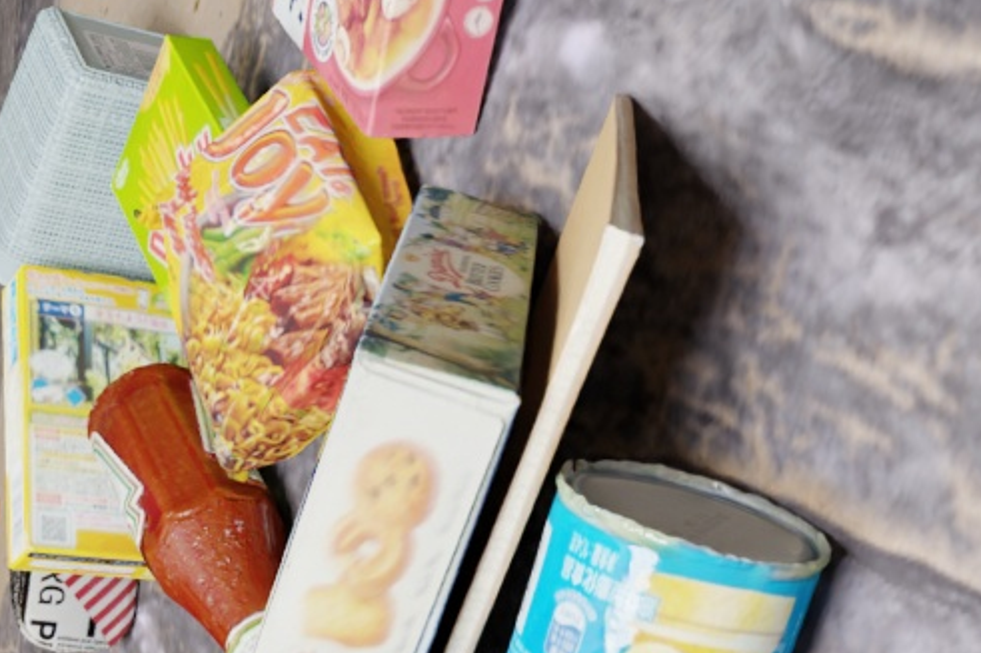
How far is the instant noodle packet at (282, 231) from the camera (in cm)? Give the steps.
Edge pixels: (329, 90), (201, 439)
Actual size ≈ 13.6 cm
Size in the image = √((329 - 201)² + (439 - 90)²) = 372 px
Focal length ≈ 1830 px
Depth = focal length · actual size / size in the image = 1830 · 13.6 / 372 = 66.9 cm
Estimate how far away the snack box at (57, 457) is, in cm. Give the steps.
Edge pixels: (95, 272), (75, 574)
Actual size ≈ 13.8 cm
Size in the image = √((95 - 75)² + (574 - 272)²) = 303 px
Depth = focal length · actual size / size in the image = 1830 · 13.8 / 303 = 83.3 cm
